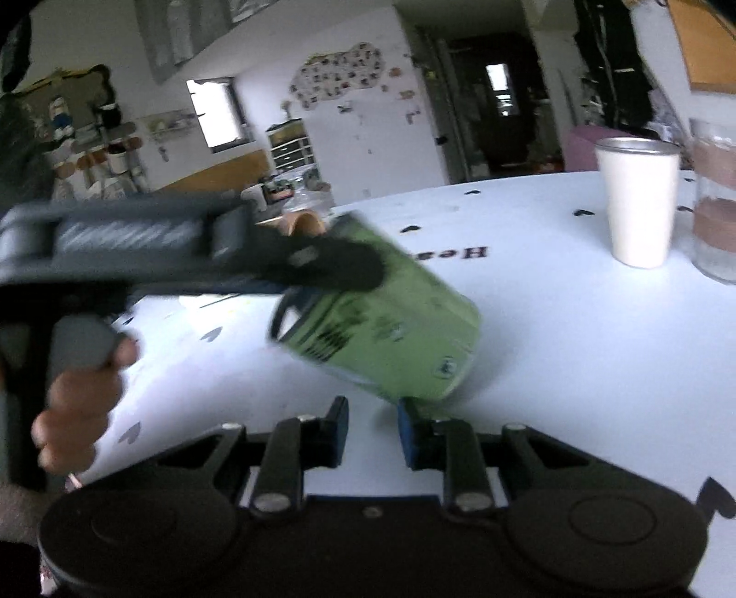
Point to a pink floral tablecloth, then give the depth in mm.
no pink floral tablecloth visible
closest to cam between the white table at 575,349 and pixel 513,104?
the white table at 575,349
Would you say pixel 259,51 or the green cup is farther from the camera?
pixel 259,51
